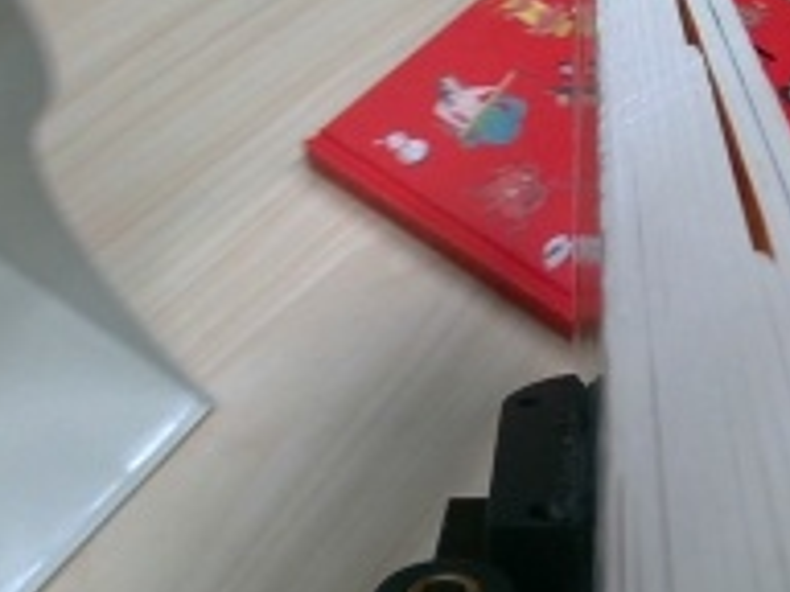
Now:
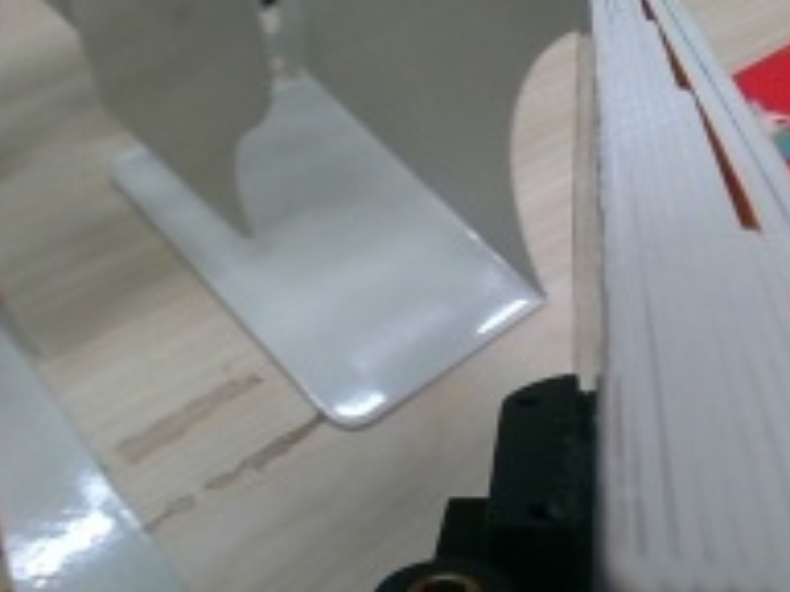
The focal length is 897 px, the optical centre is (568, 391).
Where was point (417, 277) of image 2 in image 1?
[39, 415]
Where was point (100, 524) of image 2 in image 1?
out of view
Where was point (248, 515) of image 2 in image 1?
out of view
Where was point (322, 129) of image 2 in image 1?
out of view
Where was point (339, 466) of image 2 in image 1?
out of view
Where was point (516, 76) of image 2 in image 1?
[30, 167]
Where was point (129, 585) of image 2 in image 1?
out of view
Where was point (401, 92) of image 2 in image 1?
out of view
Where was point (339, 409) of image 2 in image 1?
out of view
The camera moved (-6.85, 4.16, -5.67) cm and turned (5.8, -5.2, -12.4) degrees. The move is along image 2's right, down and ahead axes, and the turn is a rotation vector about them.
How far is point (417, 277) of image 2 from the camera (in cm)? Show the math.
Match in image 1: (39, 415)
Lens distortion: small
With the camera's turn undone = (39, 415) rotated by (-5.8, 5.2, 12.4) degrees = (139, 402)
Parallax in x = 139 - 417 = -278 px
Pixels from centre = 139 - 568 = -429 px
Depth = (focal length * move right - pixels from centre * move ahead) / parallax = (897 * (-6.85) - (-429) * (-5.67)) / (-278) = (-6144.45 - 2432.43) / (-278) = -8576.88 / (-278) = 30.9 cm
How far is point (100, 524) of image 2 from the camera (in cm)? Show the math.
Match in image 1: out of view, so can't triangulate
Estimated depth ≈ 24.5 cm
